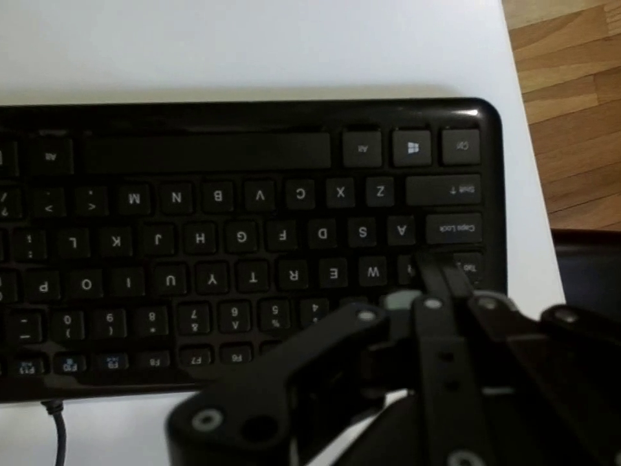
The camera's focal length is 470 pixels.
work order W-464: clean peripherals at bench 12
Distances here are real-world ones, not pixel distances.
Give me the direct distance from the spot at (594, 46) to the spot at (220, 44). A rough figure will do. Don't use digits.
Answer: Nine hundred sixty-one millimetres
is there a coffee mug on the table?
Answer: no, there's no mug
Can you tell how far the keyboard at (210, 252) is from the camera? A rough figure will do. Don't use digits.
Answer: Two hundred twenty-five millimetres
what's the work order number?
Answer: W-464
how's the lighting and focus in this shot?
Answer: it's a bit soft and grainy, with the gripper looking very dark against the bright white surface.
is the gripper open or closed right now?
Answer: the gripper looks closed or nearly closed, with its fingers close together.
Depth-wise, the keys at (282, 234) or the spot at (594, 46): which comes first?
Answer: The keys at (282, 234)
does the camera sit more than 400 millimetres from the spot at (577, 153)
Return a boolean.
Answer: True
